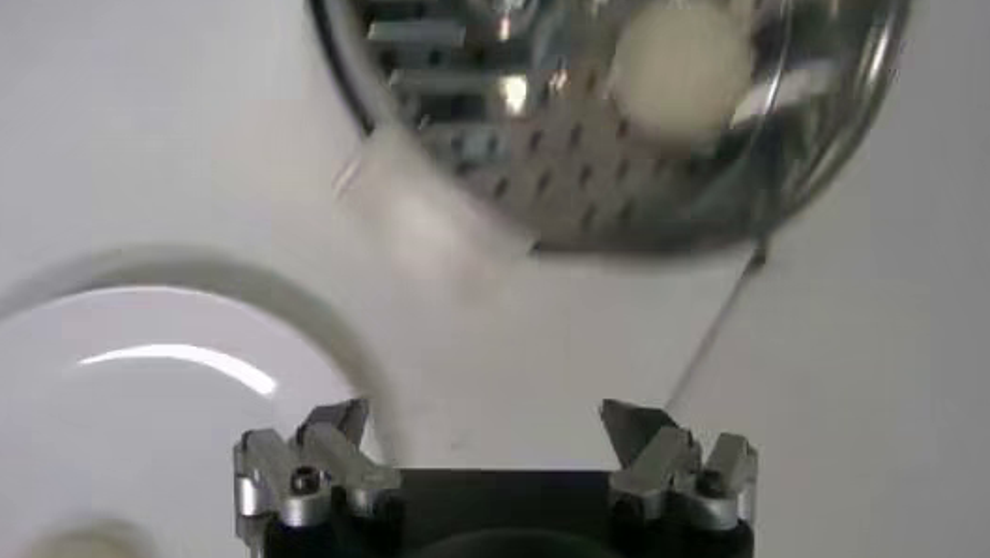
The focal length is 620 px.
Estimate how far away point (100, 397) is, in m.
0.404
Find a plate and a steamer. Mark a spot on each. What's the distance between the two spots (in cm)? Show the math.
Plate: at (133, 407), depth ~ 41.1 cm
Steamer: at (603, 182), depth ~ 34.7 cm
Gap in the image plane ~ 32.9 cm
Depth gap = 41.1 - 34.7 = 6.4 cm
Straight-line distance = sqrt(gap in the image plane**2 + depth gap**2) = sqrt(32.9**2 + 6.4**2) = 33.5 cm
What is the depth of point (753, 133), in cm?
36.5
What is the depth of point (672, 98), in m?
0.320
